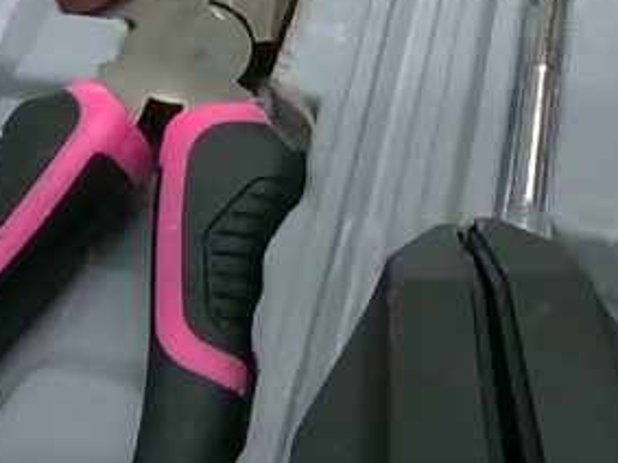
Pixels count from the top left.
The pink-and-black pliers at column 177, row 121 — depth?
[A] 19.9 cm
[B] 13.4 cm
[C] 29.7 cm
B
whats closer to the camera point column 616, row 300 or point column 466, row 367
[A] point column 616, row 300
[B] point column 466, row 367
B
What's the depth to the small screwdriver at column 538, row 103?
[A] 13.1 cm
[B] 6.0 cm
A
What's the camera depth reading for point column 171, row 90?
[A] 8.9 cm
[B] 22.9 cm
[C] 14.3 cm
C
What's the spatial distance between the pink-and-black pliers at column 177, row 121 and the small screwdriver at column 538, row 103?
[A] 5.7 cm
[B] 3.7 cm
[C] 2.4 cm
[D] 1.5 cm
A
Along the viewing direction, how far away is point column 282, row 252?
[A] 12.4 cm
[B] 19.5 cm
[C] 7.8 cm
A
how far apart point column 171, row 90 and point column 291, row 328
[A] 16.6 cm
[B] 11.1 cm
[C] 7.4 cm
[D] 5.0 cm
D
